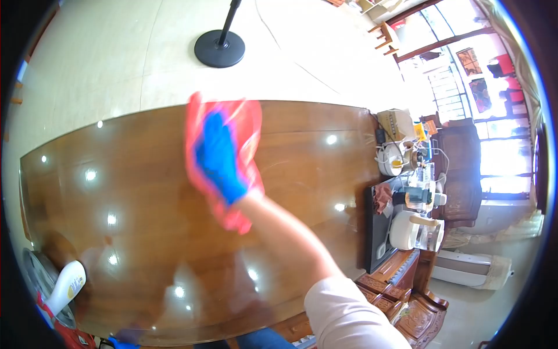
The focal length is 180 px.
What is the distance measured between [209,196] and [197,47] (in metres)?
0.97

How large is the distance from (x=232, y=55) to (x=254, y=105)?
2.453ft

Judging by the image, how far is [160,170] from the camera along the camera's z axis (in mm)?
340

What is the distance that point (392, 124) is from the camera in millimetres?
580

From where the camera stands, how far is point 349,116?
561 mm

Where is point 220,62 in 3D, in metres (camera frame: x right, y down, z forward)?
(-0.323, -0.634, 0.874)

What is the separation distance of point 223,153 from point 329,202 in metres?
0.34

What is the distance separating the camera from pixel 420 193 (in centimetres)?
56.8

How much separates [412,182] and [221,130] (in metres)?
0.91

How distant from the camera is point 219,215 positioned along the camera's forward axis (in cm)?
36.4

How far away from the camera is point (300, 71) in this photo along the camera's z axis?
798 mm

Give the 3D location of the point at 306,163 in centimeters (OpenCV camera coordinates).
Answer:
(8.2, -2.0, 46.8)

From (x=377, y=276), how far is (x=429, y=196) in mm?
977

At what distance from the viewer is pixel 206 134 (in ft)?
1.17

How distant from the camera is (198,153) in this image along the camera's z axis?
0.34 m

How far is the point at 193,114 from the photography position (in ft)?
1.10

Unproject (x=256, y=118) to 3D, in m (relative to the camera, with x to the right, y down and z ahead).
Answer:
(-0.043, -0.120, 0.406)

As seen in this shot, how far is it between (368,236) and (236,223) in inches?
18.88
